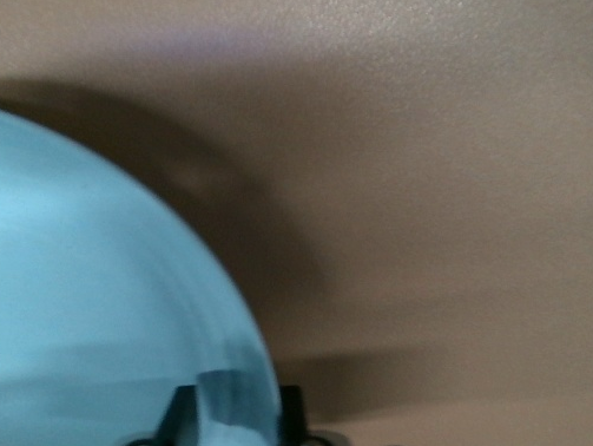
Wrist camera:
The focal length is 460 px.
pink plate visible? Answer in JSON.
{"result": false}
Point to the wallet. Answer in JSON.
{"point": null}
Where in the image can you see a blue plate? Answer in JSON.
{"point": [40, 335]}
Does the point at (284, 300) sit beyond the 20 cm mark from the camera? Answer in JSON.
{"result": false}
